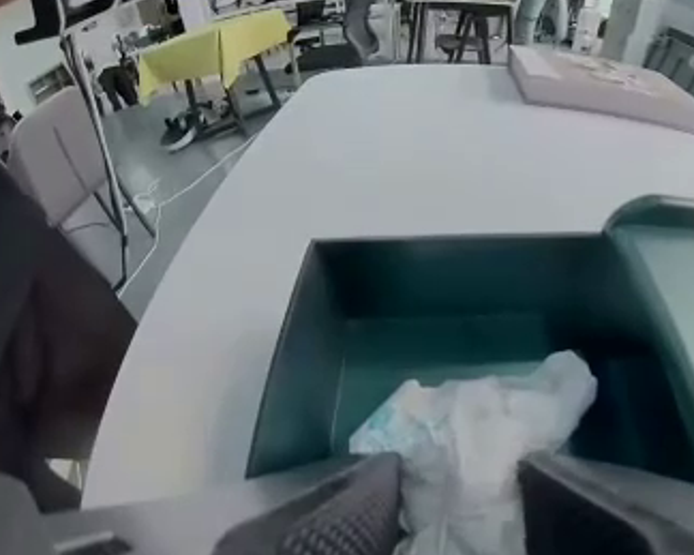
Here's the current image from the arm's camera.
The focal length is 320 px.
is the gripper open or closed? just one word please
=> open
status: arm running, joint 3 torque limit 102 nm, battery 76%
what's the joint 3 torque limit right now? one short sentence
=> the joint 3 torque limit is 102 nm.
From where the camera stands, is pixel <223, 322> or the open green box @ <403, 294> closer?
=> the open green box @ <403, 294>
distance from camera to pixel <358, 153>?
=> 30.4 cm
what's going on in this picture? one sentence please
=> a gripper is holding a crumpled, whitish plastic-looking item over an open dark green box on a white table, with chairs and other tables in the room behind.
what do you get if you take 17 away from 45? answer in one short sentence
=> 45 minus 17 is 28.
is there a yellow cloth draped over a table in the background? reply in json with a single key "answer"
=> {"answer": "yes"}
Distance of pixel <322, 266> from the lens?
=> 15.5 cm
